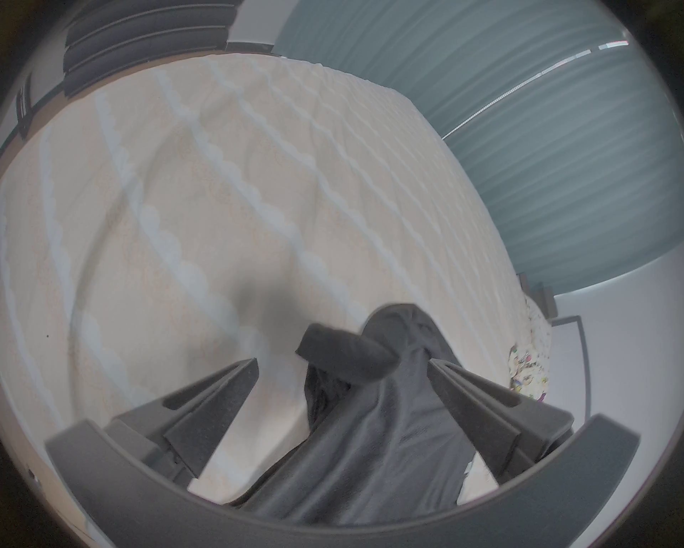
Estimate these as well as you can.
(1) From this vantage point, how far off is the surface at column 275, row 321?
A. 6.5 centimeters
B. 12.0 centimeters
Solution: B.
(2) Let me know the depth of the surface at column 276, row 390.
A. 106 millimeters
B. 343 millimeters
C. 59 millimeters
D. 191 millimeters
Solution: A.
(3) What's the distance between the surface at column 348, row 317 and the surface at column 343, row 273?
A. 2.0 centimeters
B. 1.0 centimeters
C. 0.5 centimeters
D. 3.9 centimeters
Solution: D.
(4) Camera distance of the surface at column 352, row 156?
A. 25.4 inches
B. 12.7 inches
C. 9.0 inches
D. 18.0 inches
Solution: C.
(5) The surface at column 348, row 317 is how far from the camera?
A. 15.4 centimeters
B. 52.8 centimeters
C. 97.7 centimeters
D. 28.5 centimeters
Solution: A.
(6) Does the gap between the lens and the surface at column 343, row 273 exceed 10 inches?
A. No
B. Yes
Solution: A.
